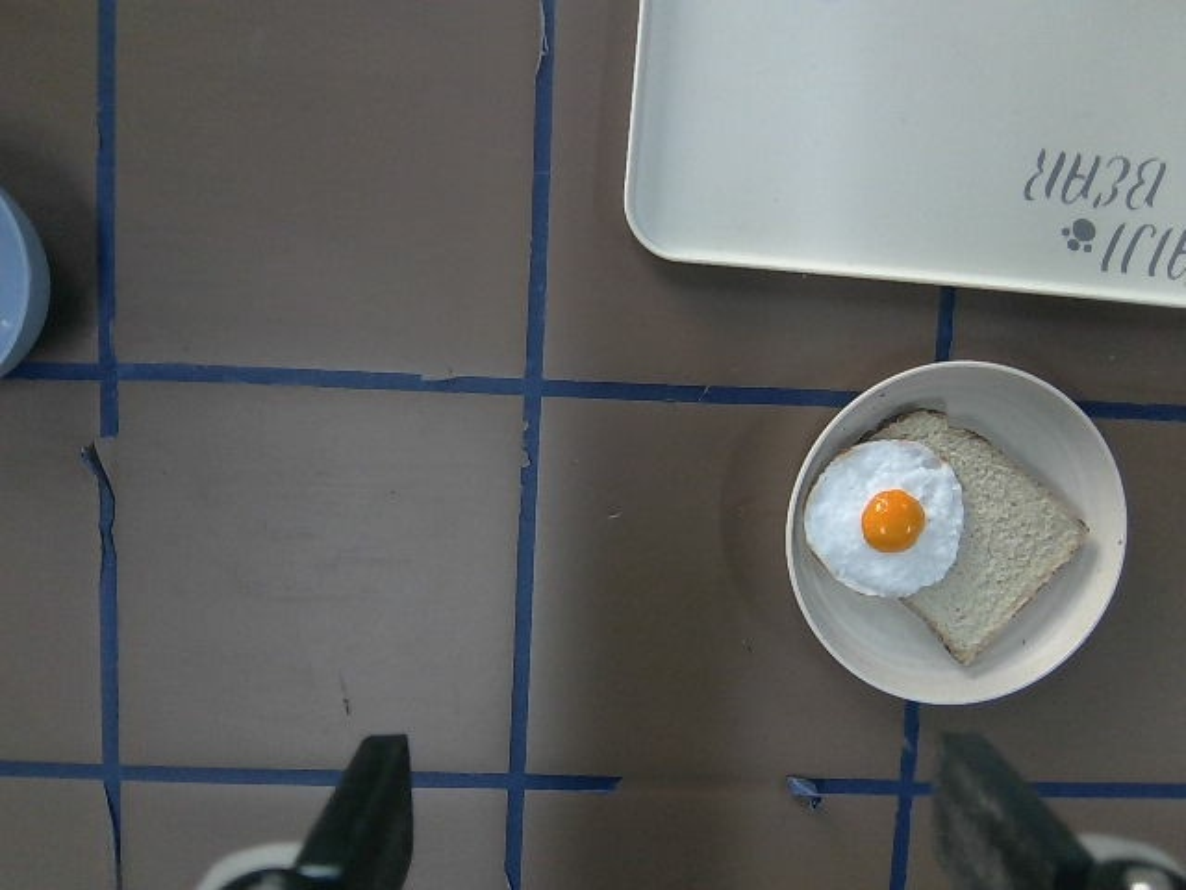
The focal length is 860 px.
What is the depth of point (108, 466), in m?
0.49
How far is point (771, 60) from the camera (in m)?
0.49
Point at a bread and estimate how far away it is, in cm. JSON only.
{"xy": [1023, 536], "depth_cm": 50.0}
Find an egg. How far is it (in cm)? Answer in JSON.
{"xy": [883, 514], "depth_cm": 48.2}
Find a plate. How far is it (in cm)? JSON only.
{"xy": [1014, 408], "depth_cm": 49.8}
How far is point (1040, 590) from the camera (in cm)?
51.6
